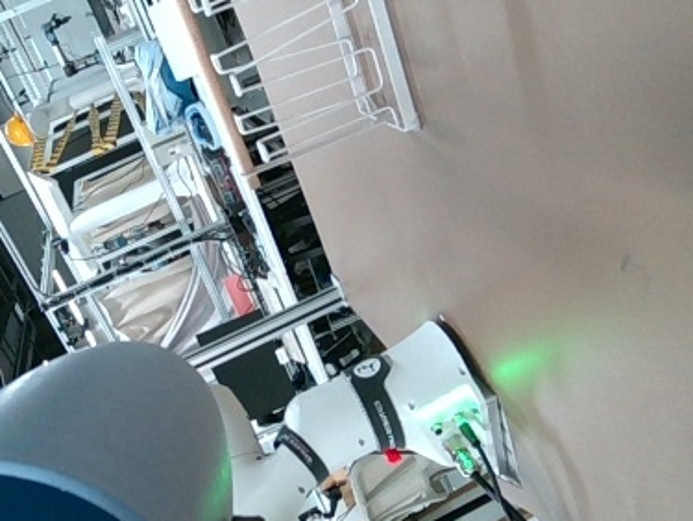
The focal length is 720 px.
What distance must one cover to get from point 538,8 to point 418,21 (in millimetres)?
200

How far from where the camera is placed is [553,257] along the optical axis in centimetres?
61.9

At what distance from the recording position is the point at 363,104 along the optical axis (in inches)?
35.19

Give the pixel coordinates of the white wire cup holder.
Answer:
(311, 34)

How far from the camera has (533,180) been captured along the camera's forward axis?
1.946ft

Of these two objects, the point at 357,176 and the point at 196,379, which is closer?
the point at 196,379

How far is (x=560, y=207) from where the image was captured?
570mm

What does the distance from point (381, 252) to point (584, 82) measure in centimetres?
73.0

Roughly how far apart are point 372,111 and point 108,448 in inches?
30.64

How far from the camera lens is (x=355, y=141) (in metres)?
1.04

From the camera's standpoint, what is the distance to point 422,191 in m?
0.86

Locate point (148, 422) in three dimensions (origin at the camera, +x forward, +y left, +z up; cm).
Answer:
(14.7, 4.2, -3.4)

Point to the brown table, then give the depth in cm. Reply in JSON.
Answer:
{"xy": [634, 124], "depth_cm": 44.6}

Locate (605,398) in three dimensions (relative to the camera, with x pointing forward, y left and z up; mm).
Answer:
(638, -222, -120)

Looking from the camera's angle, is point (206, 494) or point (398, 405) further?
point (398, 405)

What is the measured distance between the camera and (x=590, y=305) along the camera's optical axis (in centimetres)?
59.0

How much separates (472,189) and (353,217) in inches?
22.06

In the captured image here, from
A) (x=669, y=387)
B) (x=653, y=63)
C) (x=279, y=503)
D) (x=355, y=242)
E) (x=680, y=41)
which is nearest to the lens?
(x=680, y=41)

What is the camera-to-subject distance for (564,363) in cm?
68.5
